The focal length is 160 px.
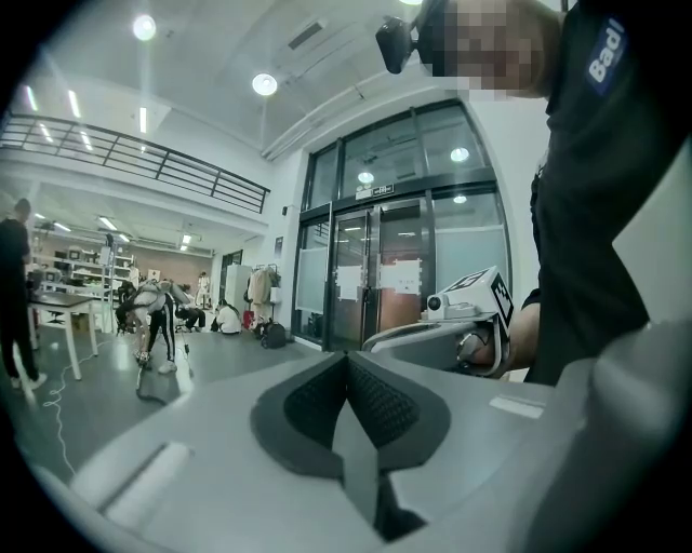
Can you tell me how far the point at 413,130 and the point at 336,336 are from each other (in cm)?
370.4

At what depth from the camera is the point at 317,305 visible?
2.855 metres

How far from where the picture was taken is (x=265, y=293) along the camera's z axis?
8.676ft

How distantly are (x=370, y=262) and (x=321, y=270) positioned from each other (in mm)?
969

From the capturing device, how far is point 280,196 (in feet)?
11.087

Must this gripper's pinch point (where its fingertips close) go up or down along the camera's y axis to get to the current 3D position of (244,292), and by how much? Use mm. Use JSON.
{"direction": "down", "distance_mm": 395}

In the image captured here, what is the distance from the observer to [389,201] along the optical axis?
2.200 metres

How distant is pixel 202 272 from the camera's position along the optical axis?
5511 mm

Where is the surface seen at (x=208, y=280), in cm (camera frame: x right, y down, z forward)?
(-564.5, 28.6, 556.5)

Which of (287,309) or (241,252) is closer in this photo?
(287,309)

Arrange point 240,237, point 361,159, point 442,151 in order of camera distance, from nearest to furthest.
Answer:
point 442,151 < point 361,159 < point 240,237

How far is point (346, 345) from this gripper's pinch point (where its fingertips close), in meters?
2.532

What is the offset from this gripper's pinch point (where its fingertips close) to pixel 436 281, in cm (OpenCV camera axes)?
(106.0, 4.1, 166.5)

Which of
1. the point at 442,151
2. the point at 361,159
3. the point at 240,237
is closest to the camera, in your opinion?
the point at 442,151

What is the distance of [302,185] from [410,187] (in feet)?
7.662

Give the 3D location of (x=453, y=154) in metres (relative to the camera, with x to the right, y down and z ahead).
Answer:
(1.515, -1.665, 1.740)

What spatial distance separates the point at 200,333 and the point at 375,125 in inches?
212.18

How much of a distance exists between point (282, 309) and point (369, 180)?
2.800 meters

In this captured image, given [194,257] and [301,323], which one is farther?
[194,257]

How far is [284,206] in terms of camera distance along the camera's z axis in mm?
3173

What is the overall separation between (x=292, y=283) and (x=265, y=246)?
1.216 metres

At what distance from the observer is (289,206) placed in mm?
3132

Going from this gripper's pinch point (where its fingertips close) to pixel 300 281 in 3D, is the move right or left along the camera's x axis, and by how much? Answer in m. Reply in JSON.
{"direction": "left", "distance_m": 0.904}

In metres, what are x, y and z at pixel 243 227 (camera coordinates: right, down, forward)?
(-2.230, -1.015, 3.186)

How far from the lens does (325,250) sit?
9.363 feet

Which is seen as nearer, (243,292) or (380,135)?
(380,135)

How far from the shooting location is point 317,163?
3.333 meters
